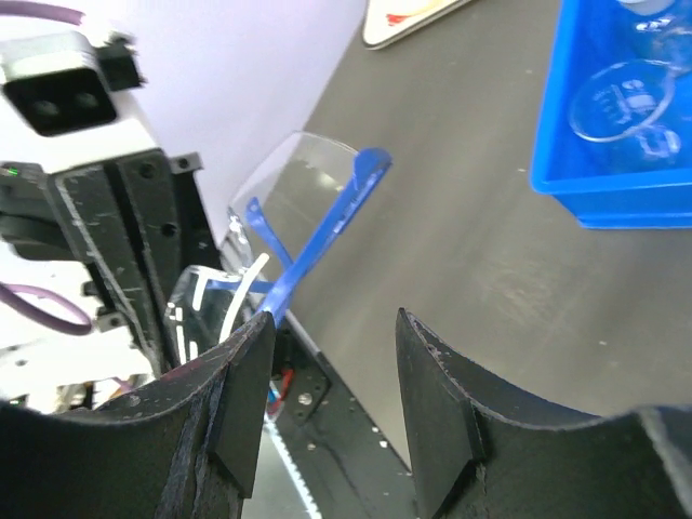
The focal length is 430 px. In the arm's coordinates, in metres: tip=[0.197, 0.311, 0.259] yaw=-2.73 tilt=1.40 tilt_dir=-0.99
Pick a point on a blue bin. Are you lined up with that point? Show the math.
Blue bin: at (652, 199)
Going straight down, the gripper lands at: (574, 398)
Error right in the image ≈ 0.090 m
Error up in the image ≈ 0.104 m
Image right, in the arm's axes = (cos(yaw), sin(yaw)) = (cos(-2.73), sin(-2.73)) = (-0.916, -0.400)
Image up, in the arm's axes = (-sin(yaw), cos(yaw)) = (0.400, -0.916)
Move = error right × image right + error up × image up = 0.090 × (-0.916, -0.400) + 0.104 × (0.400, -0.916) = (-0.041, -0.131) m
Goal = tip + move = (0.197, 0.311) + (-0.041, -0.131) = (0.156, 0.180) m
Distance to move = √((-0.041)² + (-0.131)²) = 0.137 m
Lined up (within 0.02 m)? 0.137 ≥ 0.02, so no
